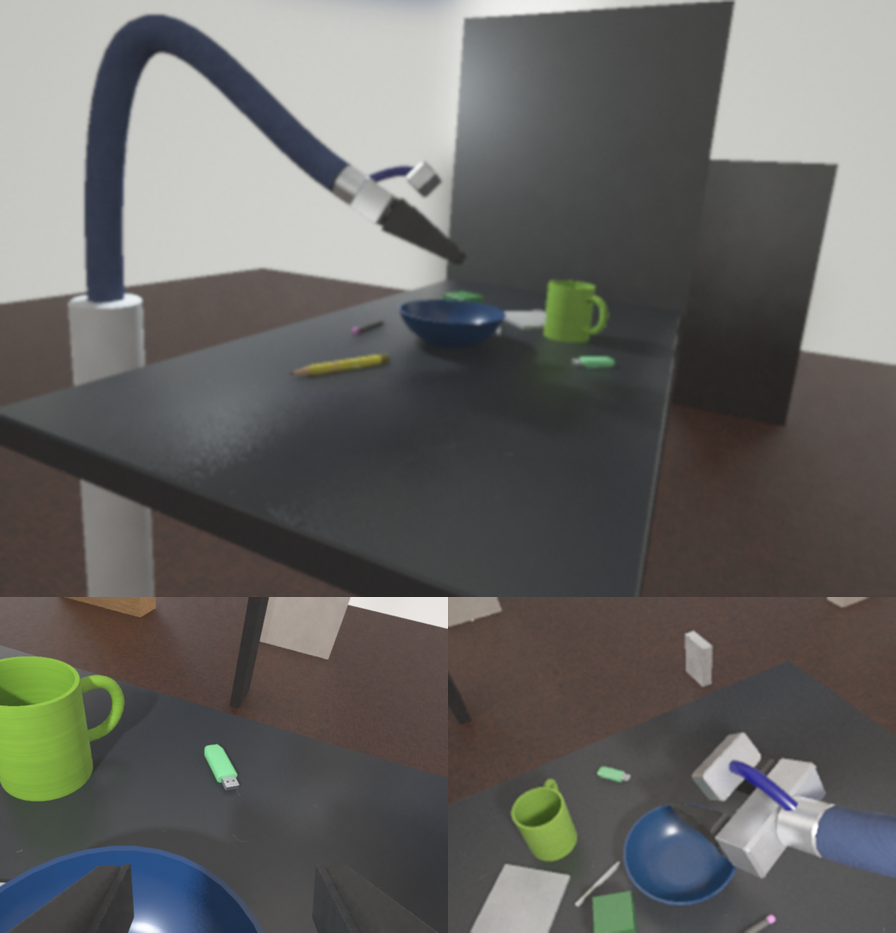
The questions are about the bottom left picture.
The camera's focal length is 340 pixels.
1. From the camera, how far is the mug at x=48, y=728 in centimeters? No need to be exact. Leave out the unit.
22
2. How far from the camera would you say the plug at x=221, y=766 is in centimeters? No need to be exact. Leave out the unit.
30
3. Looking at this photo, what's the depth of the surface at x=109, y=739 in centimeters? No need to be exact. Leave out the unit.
32
